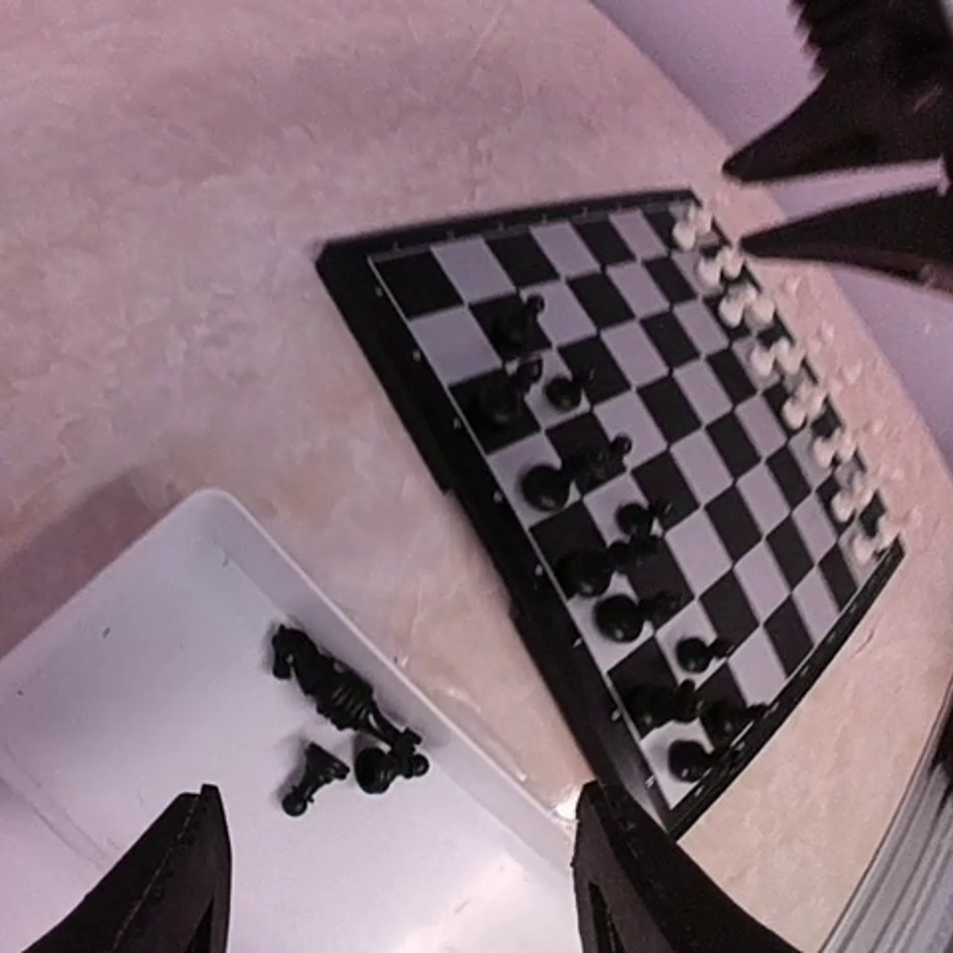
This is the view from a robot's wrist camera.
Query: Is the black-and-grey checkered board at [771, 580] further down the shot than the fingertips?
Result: No.
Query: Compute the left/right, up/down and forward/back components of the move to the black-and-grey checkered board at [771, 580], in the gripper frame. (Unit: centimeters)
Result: Right: 18.4 cm; down: 9.1 cm; forward: 18.8 cm.
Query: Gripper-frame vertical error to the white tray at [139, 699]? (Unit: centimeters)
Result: Down: 6.4 cm.
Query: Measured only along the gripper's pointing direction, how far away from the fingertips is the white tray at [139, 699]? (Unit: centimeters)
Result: 9.0 cm.
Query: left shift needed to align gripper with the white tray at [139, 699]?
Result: Yes.
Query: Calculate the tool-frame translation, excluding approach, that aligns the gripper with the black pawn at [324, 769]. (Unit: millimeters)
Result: Left: 22 mm; down: 87 mm.
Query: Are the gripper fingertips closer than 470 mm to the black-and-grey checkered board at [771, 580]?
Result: Yes.
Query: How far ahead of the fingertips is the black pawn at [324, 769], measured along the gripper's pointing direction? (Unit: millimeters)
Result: 84 mm.
